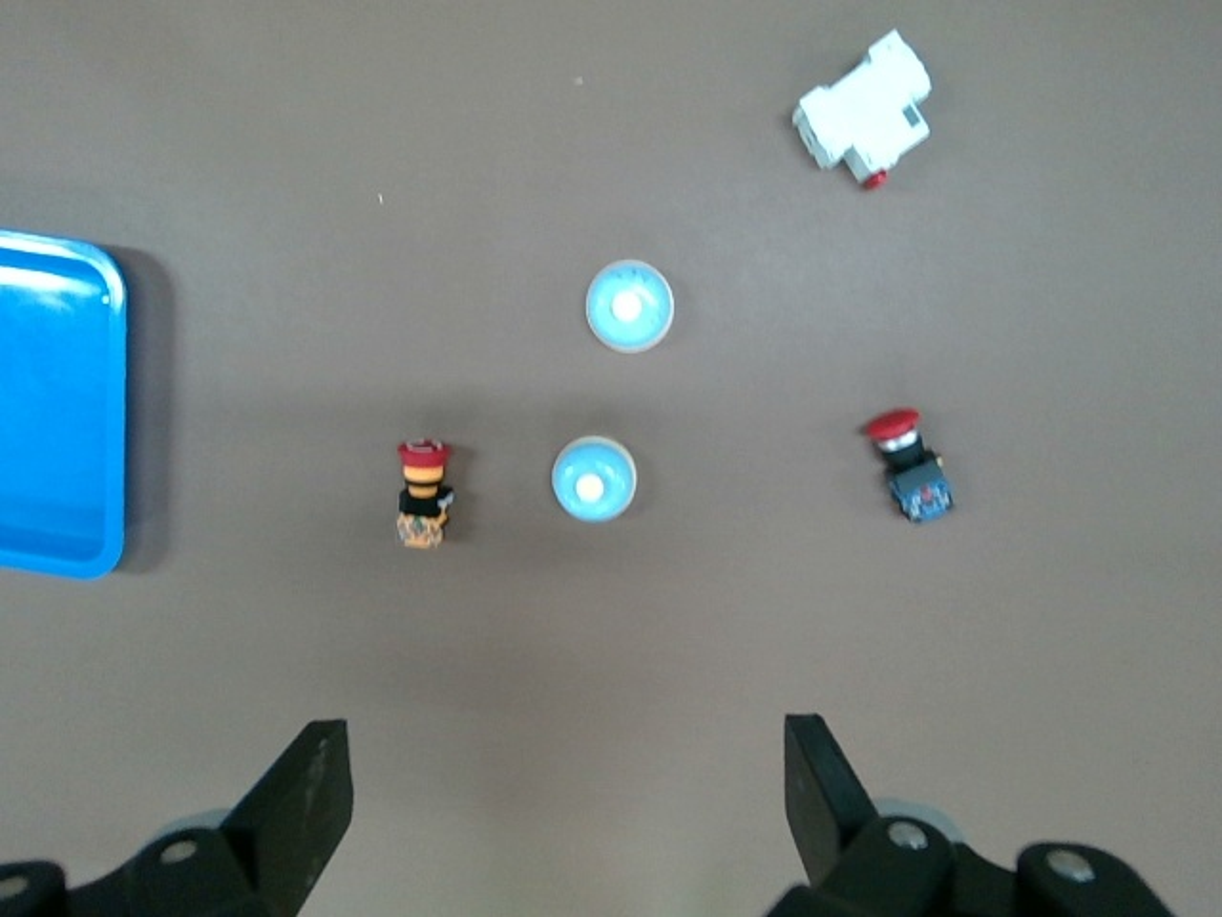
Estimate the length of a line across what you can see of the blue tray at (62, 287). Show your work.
Actual size ≈ 26.2 cm
Edge pixels: (63, 239), (63, 574)
Apparent size = 574 − 239 = 335 px
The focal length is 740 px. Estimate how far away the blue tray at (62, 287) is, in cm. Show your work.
Distance from the camera = focal length × actual size ÷ apparent size = 740 × 26.2 ÷ 335 = 57.9 cm
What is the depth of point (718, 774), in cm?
60.9
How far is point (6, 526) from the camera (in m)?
0.61
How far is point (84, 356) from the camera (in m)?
0.58
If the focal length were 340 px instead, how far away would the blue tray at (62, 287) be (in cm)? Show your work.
Distance from the camera = focal length × actual size ÷ apparent size = 340 × 26.2 ÷ 335 = 26.6 cm
